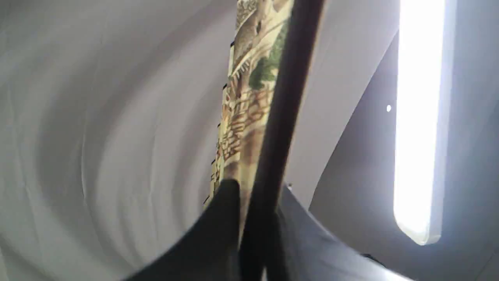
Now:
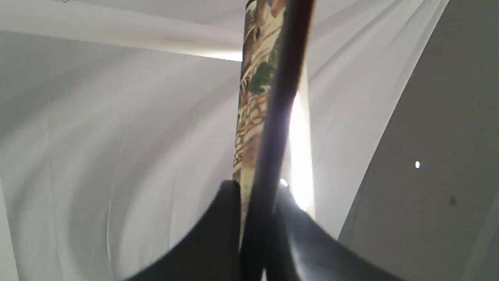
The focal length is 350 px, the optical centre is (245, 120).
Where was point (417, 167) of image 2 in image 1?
[389, 110]
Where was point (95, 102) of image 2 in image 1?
[60, 20]
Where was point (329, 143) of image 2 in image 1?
[322, 75]
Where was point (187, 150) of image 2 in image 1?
[169, 81]
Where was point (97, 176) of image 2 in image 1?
[67, 107]
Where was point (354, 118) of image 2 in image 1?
[350, 48]
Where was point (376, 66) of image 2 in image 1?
out of view
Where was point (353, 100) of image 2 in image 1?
[351, 26]
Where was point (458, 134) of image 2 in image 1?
hidden
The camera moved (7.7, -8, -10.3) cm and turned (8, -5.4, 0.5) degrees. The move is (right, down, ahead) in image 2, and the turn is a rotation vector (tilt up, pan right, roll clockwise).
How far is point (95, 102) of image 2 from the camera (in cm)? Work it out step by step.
Match in image 1: (60, 20)
Lens distortion: small
Without the rotation = (60, 20) rotated by (-8, 5.4, -0.5) degrees = (104, 76)
Disparity in y = 76 - 102 = -26 px
Pixels from centre = 76 - 120 = -44 px
Depth = (focal length * move down - pixels from centre * move ahead) / disparity = (350 * (-8) - (-44) * (-10.3)) / (-26) = (-2800 - 453.2) / (-26) = -3253.2 / (-26) = 125.1 cm
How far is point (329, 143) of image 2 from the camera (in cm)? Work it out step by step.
Match in image 1: (322, 75)
Lens distortion: small
Without the rotation = (322, 75) rotated by (-8, 5.4, -0.5) degrees = (356, 123)
Disparity in x = 356 - 329 = 27 px
Pixels from centre = 356 - 245 = 111 px
Depth = (focal length * move right - pixels from centre * move ahead) / disparity = (350 * 7.7 - 111 * (-10.3)) / 27 = (2695 - (-1143.3)) / 27 = 3838.3 / 27 = 142.2 cm
